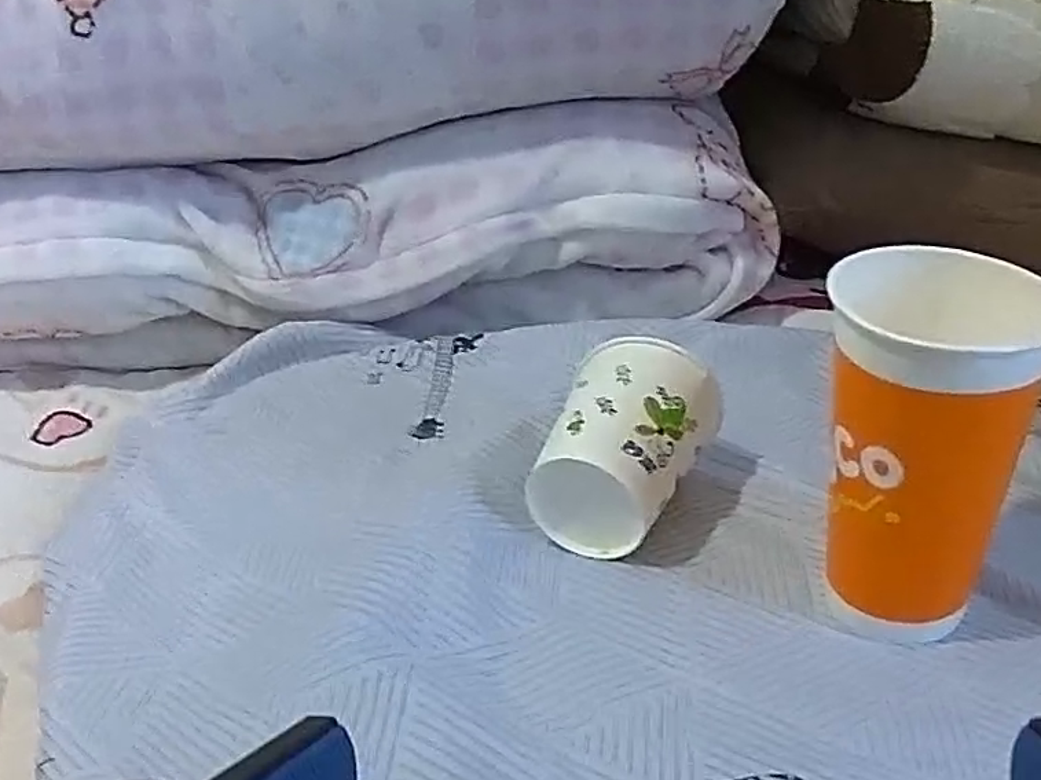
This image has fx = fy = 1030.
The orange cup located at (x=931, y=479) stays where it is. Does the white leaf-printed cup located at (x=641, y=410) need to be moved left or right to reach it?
right
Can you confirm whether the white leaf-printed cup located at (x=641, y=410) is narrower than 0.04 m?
no
